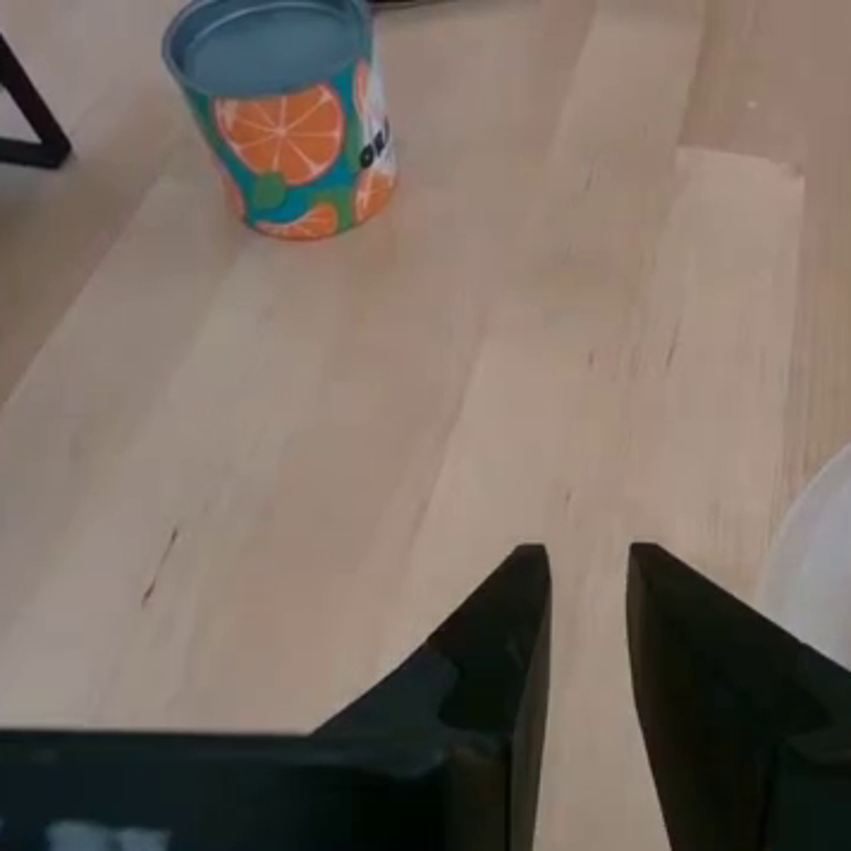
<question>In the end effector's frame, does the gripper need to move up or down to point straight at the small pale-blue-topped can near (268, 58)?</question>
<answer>up</answer>
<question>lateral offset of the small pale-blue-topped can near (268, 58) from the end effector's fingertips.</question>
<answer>left: 8.8cm</answer>
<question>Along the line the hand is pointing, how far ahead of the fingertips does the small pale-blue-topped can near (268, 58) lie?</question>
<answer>17.5cm</answer>
